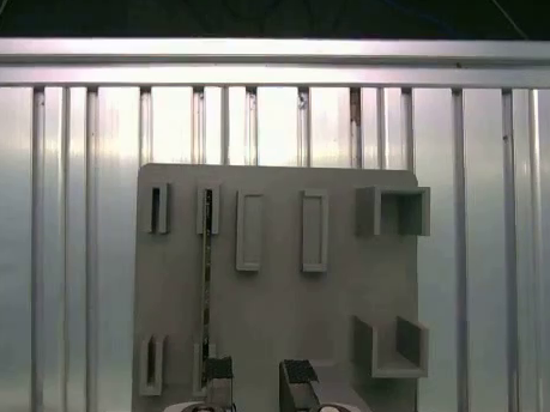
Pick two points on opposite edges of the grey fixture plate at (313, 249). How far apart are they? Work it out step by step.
Physical size ≈ 20.5 cm
Edge pixels: (134, 312), (415, 319)
Size in pixels = √((415 − 134)² + (319 − 312)²) = 281 px
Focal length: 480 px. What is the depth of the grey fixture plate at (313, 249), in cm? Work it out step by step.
Depth = focal length × physical size ÷ size in pixels = 480 × 20.5 ÷ 281 = 35.0 cm
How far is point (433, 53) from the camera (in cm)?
36.2
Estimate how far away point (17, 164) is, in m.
0.35
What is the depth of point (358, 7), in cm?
117.8
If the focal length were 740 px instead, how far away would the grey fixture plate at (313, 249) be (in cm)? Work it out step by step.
Depth = focal length × physical size ÷ size in pixels = 740 × 20.5 ÷ 281 = 54.0 cm
